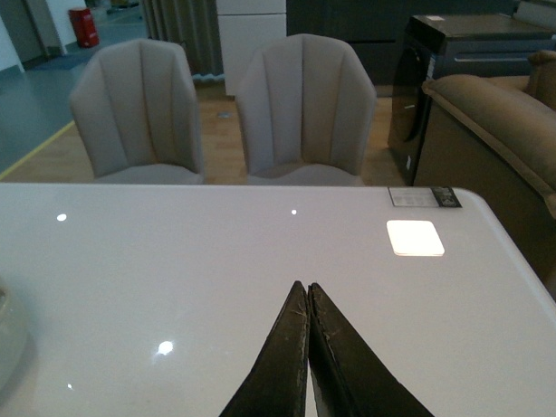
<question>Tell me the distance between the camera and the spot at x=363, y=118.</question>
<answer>111.4 centimetres.</answer>
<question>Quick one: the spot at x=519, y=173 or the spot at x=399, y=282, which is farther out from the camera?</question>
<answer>The spot at x=519, y=173.</answer>
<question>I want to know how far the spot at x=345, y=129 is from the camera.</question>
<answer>117.1 centimetres.</answer>
